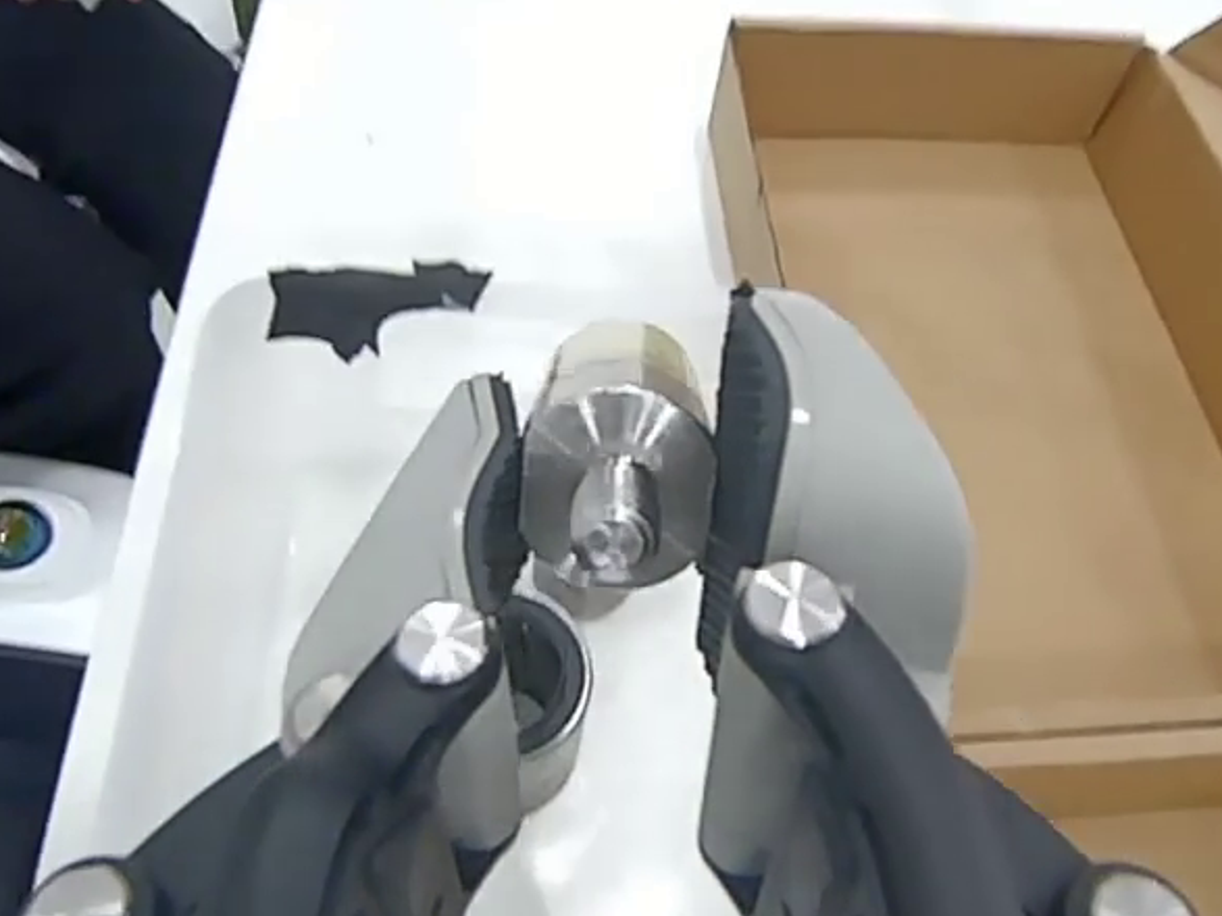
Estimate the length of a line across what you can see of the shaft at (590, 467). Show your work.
Actual size ≈ 2.2 cm
Opposite edges: (521, 467), (715, 467)
Size in the image = 715 - 521 = 194 px
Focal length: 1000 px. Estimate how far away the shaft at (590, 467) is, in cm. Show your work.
Depth = focal length × actual size / size in the image = 1000 × 2.2 / 194 = 11.3 cm
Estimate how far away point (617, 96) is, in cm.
51.3
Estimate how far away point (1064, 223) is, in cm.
48.8
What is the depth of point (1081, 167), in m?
0.511
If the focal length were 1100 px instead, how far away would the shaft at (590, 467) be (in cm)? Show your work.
Depth = focal length × actual size / size in the image = 1100 × 2.2 / 194 = 12.5 cm
